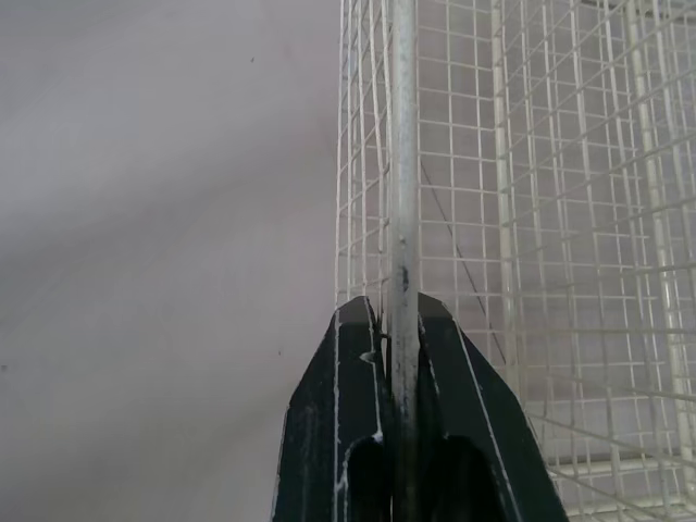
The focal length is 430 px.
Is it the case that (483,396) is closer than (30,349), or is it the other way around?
(483,396)

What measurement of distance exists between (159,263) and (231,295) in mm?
28

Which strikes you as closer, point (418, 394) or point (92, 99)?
point (418, 394)

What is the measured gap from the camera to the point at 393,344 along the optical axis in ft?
0.225

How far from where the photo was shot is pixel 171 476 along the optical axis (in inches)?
5.55

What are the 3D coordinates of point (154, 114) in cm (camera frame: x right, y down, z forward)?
(-7.2, -5.5, 15.7)

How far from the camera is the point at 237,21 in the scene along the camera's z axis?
170 millimetres

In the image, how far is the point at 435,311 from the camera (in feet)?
0.250

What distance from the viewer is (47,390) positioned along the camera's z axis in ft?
0.452

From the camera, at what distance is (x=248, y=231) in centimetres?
15.8

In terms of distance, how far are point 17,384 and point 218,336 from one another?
64 mm

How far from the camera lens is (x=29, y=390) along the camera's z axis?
137 mm

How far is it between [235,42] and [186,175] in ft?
0.191

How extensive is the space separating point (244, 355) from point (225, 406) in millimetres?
18

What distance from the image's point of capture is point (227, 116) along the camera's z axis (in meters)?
0.162

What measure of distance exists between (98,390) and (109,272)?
0.040 metres

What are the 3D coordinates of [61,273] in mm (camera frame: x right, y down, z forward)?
(-98, 3, 144)

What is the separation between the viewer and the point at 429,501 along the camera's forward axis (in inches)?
2.48

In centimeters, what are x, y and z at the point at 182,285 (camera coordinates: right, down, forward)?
(-5.9, 0.8, 15.1)

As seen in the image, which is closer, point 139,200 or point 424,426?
point 424,426

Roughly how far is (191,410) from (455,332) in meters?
0.110
